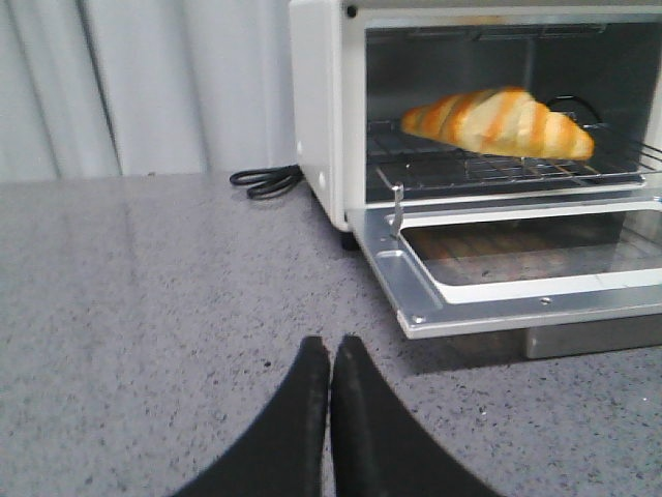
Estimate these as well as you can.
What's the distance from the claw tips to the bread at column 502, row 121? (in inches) 13
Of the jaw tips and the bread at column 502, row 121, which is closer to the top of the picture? the bread at column 502, row 121
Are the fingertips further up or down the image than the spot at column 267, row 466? up
